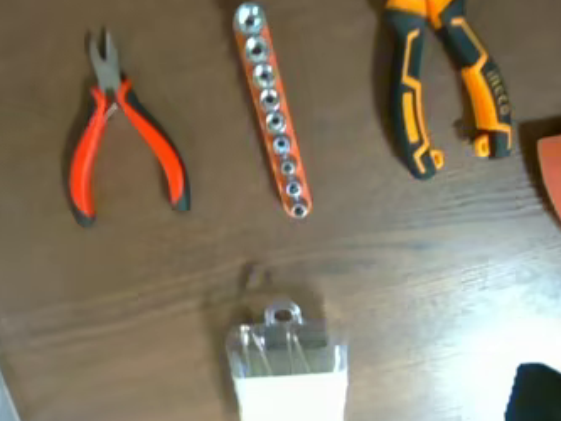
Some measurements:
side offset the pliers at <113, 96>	Left 7.4 cm.
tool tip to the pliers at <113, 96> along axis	23.1 cm.
